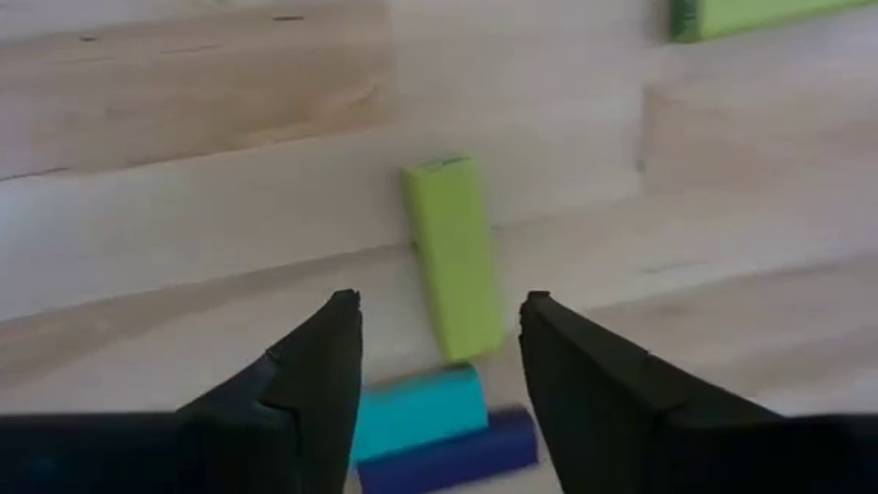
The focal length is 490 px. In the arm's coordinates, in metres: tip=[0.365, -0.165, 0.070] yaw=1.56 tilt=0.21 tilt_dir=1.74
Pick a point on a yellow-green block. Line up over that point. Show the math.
Yellow-green block: at (442, 182)
Where the gripper would land: (382, 215)
Offset right in the picture ≈ 0.019 m
Offset up in the picture ≈ 0.015 m
Picture right, in the arm's axes = (cos(yaw), sin(yaw)) = (cos(1.56), sin(1.56)) = (0.011, 1.000)
Picture up, in the arm's axes = (-sin(yaw), cos(yaw)) = (-1.000, 0.011)
Move = offset right · picture right + offset up · picture up = 0.019 · (0.011, 1.000) + 0.015 · (-1.000, 0.011) = (-0.015, 0.019) m
New position = tip + move = (0.365, -0.165) + (-0.015, 0.019) = (0.350, -0.146) m
Distance to move = √((-0.015)² + 0.019²) = 0.024 m
Lined up already (within 0.02 m)? 0.024 ≥ 0.02, so no
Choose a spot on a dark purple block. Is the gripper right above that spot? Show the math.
Dark purple block: at (465, 458)
Where the gripper would land: (382, 215)
Offset right in the picture ≈ 0.031 m
Offset up in the picture ≈ -0.103 m
Picture right, in the arm's axes = (cos(yaw), sin(yaw)) = (cos(1.56), sin(1.56)) = (0.011, 1.000)
Picture up, in the arm's axes = (-sin(yaw), cos(yaw)) = (-1.000, 0.011)
Move = offset right · picture right + offset up · picture up = 0.031 · (0.011, 1.000) + (-0.103) · (-1.000, 0.011) = (0.103, 0.030) m
New position = tip + move = (0.365, -0.165) + (0.103, 0.030) = (0.468, -0.135) m
Distance to move = √(0.103² + 0.030²) = 0.107 m
Lined up (within 0.02 m)? 0.107 ≥ 0.02, so no
